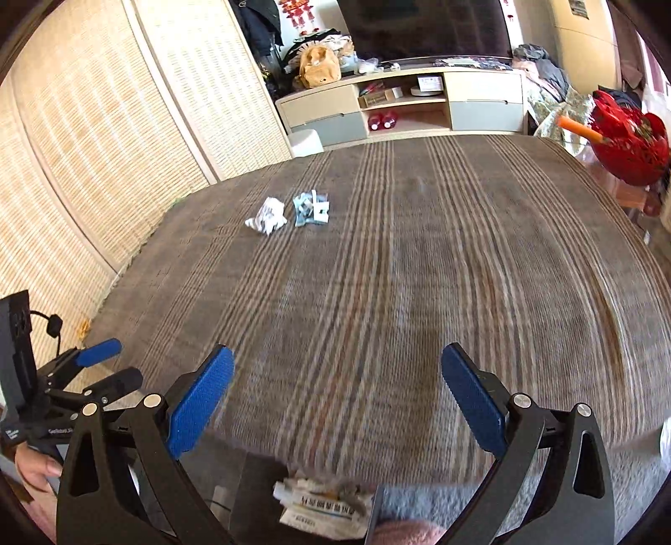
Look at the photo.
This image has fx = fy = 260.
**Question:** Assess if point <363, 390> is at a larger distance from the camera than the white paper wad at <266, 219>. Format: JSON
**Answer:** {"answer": false}

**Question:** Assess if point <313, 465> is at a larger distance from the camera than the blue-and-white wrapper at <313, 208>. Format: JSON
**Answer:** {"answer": false}

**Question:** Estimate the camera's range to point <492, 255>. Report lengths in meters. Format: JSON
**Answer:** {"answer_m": 0.21}

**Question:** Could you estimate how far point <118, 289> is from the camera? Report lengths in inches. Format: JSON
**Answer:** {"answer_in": 17}

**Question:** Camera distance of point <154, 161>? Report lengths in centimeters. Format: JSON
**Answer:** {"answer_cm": 59}

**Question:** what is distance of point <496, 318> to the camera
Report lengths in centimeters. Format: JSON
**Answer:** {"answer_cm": 17}

